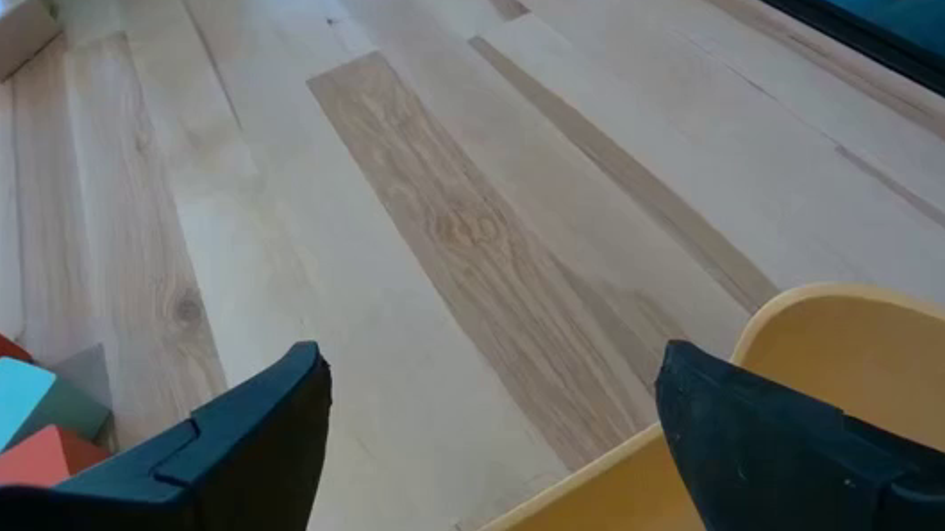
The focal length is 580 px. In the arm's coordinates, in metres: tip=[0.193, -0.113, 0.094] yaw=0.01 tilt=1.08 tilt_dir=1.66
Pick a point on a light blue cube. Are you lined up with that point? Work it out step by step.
Light blue cube: at (18, 401)
Spot straight below the gripper: (517, 526)
Error right in the picture ≈ -0.162 m
Error up in the picture ≈ 0.036 m
Picture right, in the arm's axes = (cos(yaw), sin(yaw)) = (cos(0.01), sin(0.01)) = (1.000, 0.010)
Picture up, in the arm's axes = (-sin(yaw), cos(yaw)) = (-0.010, 1.000)
Move = error right × picture right + error up × picture up = -0.162 × (1.000, 0.010) + 0.036 × (-0.010, 1.000) = (-0.162, 0.034) m
Goal = tip + move = (0.193, -0.113) + (-0.162, 0.034) = (0.031, -0.079) m
Length of the move = √((-0.162)² + 0.034²) = 0.166 m
Lined up (within 0.02 m)? 0.166 ≥ 0.02, so no
